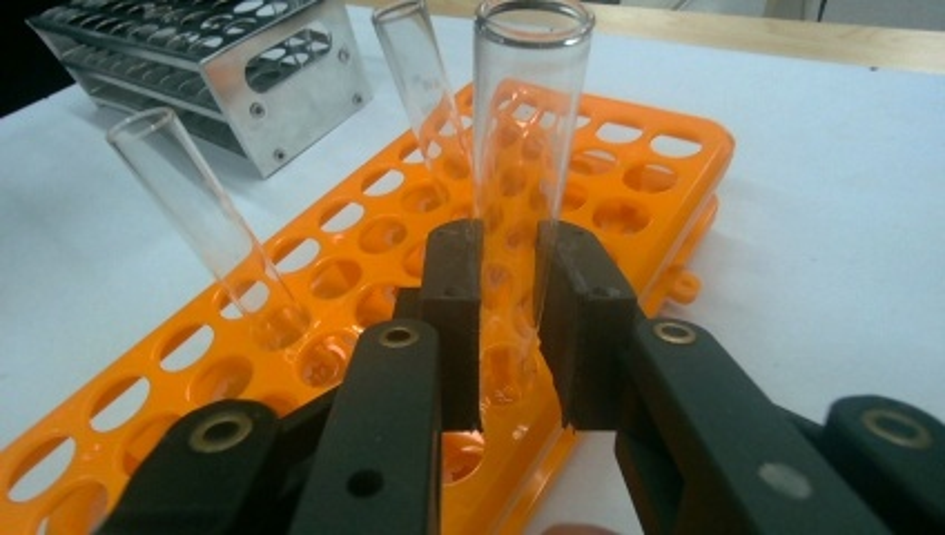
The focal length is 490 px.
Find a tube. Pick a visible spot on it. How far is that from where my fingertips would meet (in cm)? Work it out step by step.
Where the fingertips would meet: at (510, 295), depth: about 11.2 cm
Tube: at (148, 139), depth: about 10.4 cm
Forward = object depth - fingertip depth = 10.4 - 11.2 = -0.8 cm
Right of the fingertips: about -7.9 cm
Down from the fingertips: about -3.4 cm
Distance = sqrt(forward^2 + right^2 + down^2) = sqrt((-0.8)^2 + (-7.9)^2 + (-3.4)^2) = 8.6 cm
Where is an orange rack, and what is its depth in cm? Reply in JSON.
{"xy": [651, 157], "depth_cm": 17.5}
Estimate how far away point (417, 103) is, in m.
0.141
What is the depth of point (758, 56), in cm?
29.9
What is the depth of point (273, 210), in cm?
27.3
